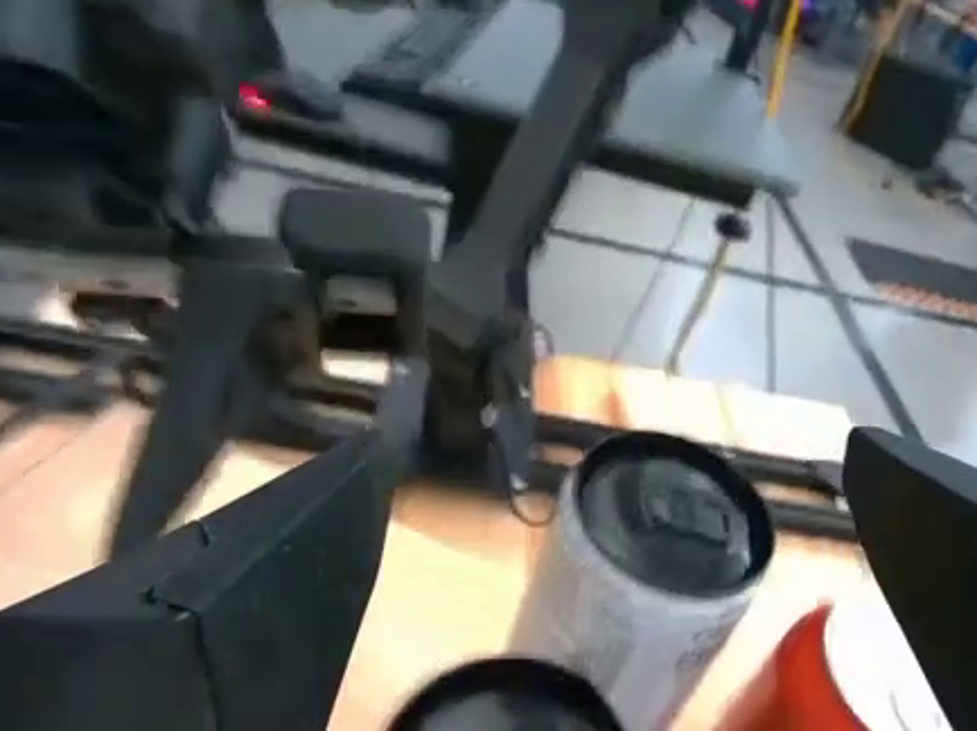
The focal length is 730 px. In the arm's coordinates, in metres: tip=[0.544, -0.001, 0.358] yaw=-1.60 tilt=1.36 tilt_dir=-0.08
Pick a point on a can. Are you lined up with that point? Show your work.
Can: pixel (657, 551)
Where the gripper would land if it went straight down: (534, 691)
Gap right in the image ≈ 0.028 m
Gap up in the image ≈ 0.035 m
Image right, in the arm's axes = (cos(yaw), sin(yaw)) = (cos(-1.60), sin(-1.60)) = (-0.029, -1.000)
Image up, in the arm's axes = (-sin(yaw), cos(yaw)) = (1.000, -0.029)
Move = gap right * image right + gap up * image up = 0.028 * (-0.029, -1.000) + 0.035 * (1.000, -0.029) = (0.034, -0.029) m
New position = tip + move = (0.544, -0.001) + (0.034, -0.029) = (0.578, -0.030) m
Length of the move = sqrt(0.034^2 + (-0.029)^2) = 0.045 m
Lined up (within 0.02 m)? 0.045 >= 0.02, so no
